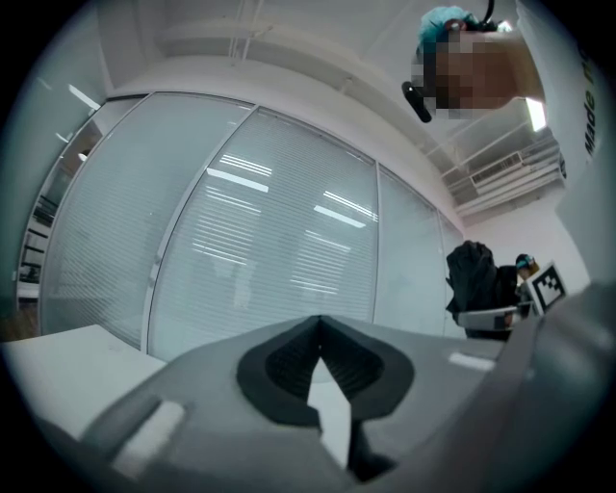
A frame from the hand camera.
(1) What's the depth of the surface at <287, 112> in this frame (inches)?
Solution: 42 in.
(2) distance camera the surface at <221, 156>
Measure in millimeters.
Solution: 728 mm.
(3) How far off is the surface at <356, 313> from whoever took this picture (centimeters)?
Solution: 86 cm.
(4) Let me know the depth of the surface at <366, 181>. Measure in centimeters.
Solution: 122 cm.
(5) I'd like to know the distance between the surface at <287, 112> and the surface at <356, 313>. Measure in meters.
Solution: 1.77 m.
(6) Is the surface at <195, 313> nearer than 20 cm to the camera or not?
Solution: No.
